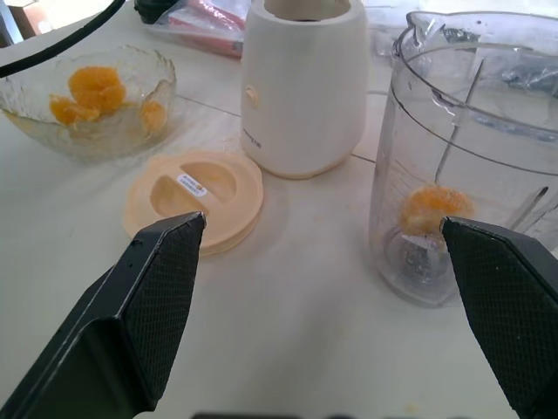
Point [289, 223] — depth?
Approximately 32.3 centimetres.
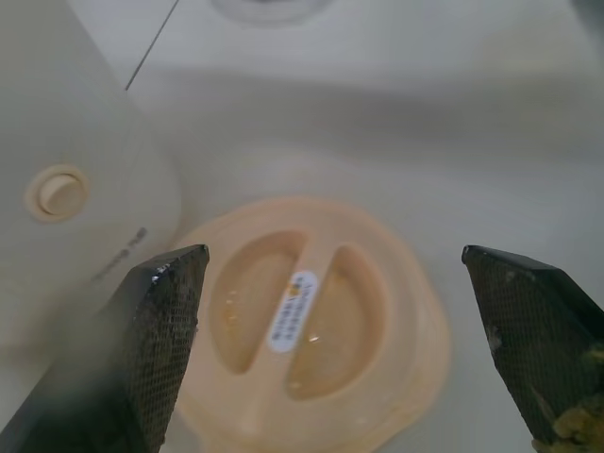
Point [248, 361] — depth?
Approximately 15.7 centimetres.
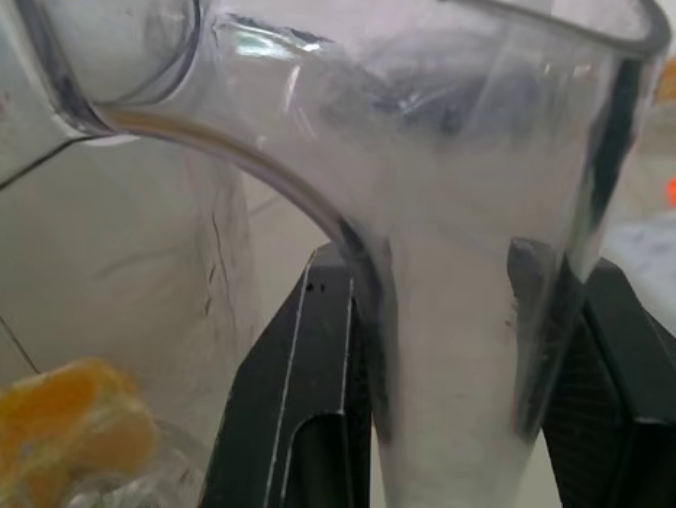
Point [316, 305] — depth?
Approximately 7.1 centimetres.
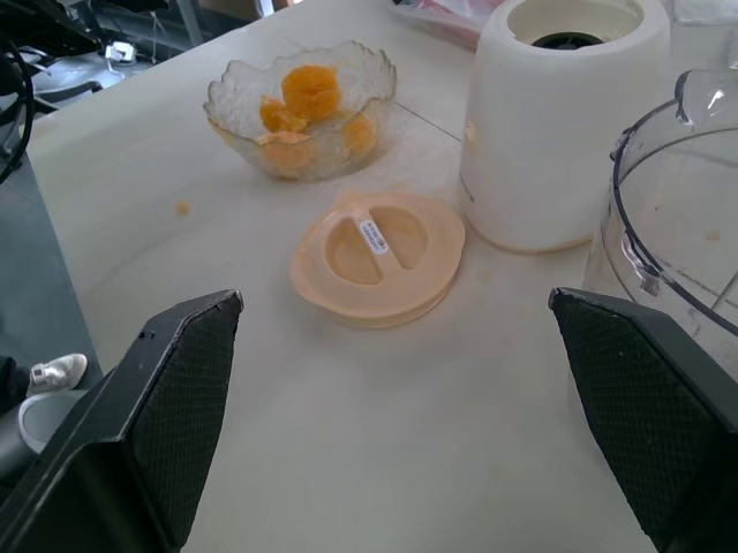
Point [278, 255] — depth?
Approximately 39.1 centimetres.
